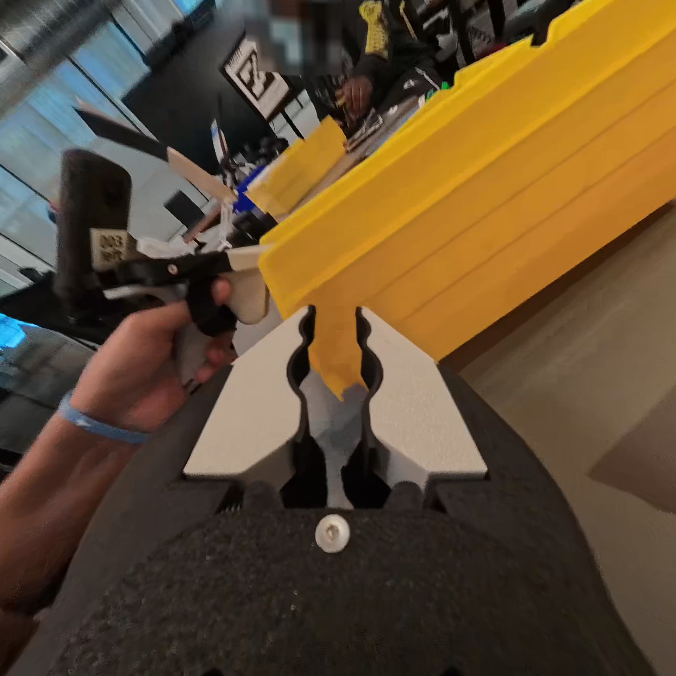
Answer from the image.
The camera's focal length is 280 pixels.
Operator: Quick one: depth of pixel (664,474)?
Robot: 130 millimeters
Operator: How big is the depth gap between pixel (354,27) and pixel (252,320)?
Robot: 804 millimeters
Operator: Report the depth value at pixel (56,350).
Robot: 3590 millimeters
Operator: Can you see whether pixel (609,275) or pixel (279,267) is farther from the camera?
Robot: pixel (609,275)
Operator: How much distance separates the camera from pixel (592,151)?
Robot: 155 millimeters
